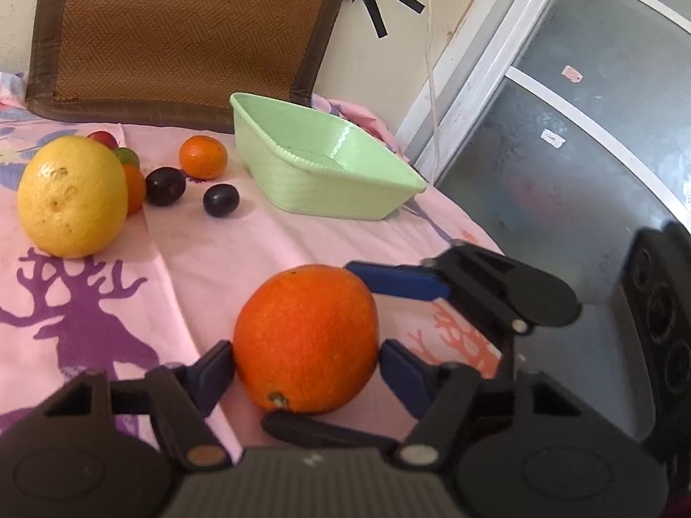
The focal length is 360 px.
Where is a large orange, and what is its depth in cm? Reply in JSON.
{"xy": [306, 337], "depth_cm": 12.2}
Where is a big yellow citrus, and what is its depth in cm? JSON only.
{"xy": [71, 197], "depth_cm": 13.8}
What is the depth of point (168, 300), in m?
0.176
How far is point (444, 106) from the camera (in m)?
0.605
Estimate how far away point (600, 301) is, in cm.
40.6
